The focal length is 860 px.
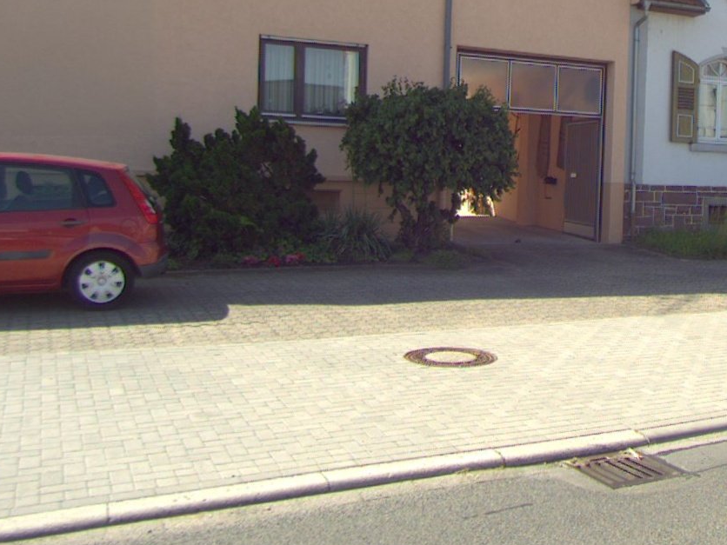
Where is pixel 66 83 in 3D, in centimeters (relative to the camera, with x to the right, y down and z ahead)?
(-437, -277, 1390)

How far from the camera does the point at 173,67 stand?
13.8 meters

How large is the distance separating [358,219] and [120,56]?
170 inches

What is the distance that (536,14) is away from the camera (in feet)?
49.3

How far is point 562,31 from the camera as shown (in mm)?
15183

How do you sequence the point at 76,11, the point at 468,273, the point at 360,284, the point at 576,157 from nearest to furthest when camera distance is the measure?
the point at 360,284 < the point at 468,273 < the point at 76,11 < the point at 576,157

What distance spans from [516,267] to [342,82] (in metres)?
4.71

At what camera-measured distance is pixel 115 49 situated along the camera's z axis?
44.9 ft

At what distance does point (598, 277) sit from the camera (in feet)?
38.0

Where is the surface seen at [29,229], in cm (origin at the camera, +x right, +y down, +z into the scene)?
(-303, -42, 876)

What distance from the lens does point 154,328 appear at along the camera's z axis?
27.4 feet

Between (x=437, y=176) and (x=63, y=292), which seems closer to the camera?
(x=63, y=292)

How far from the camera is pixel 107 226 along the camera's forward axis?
8975mm

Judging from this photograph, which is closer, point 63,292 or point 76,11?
point 63,292

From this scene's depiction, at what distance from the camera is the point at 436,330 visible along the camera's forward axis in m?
8.28

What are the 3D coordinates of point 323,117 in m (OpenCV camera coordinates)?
(-0.65, -2.48, 14.58)

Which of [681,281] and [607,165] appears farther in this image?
[607,165]

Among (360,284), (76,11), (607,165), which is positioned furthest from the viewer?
(607,165)

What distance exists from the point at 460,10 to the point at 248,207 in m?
5.22

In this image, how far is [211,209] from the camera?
40.6ft

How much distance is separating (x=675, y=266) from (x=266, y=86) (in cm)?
731

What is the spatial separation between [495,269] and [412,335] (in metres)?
4.49

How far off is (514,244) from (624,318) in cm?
620
